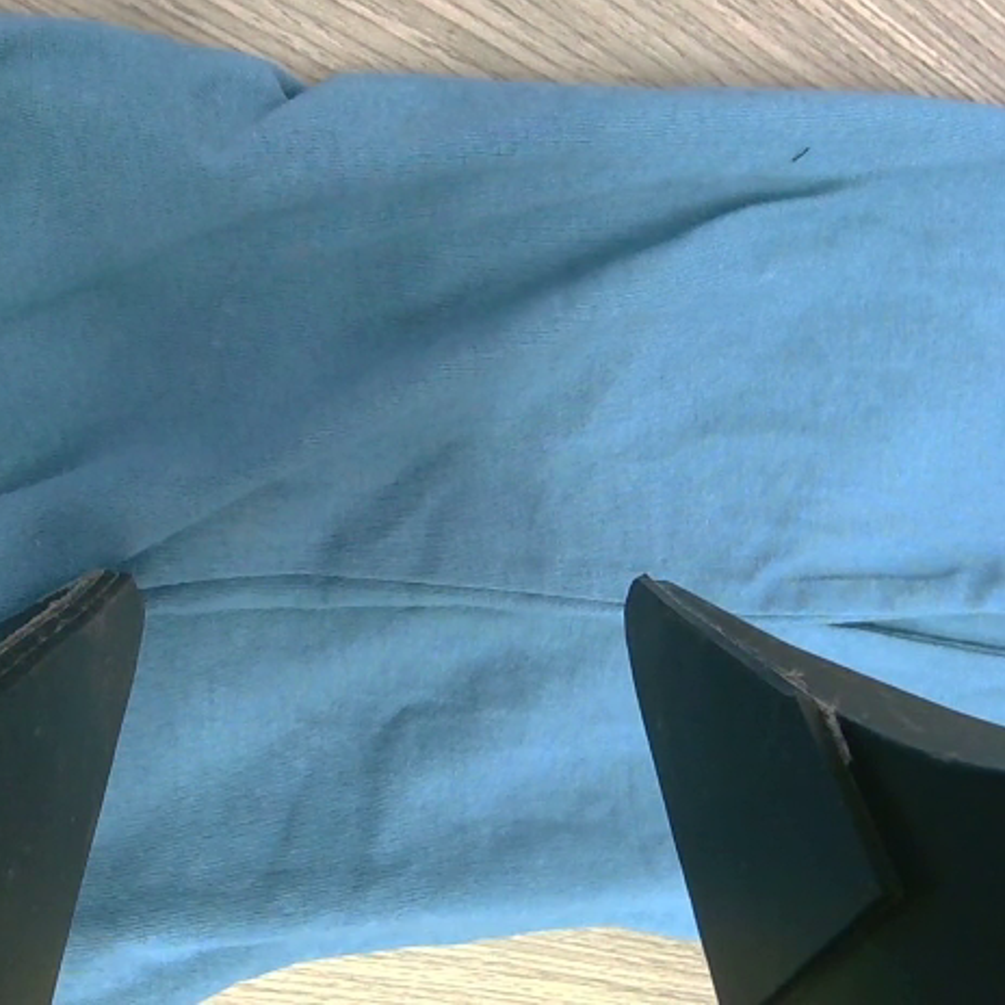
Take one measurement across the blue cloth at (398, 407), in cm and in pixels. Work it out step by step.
Real size ≈ 18.6 cm
Opposite edges: (398, 79), (398, 943)
Apparent size = 943 - 79 = 864 px
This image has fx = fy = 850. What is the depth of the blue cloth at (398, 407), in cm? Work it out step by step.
Depth = focal length × real size / apparent size = 850 × 18.6 / 864 = 18.3 cm
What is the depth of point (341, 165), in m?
0.15
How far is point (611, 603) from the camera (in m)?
0.20
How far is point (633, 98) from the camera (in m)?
0.16
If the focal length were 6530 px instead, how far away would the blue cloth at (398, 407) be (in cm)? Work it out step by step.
Depth = focal length × real size / apparent size = 6530 × 18.6 / 864 = 140.6 cm
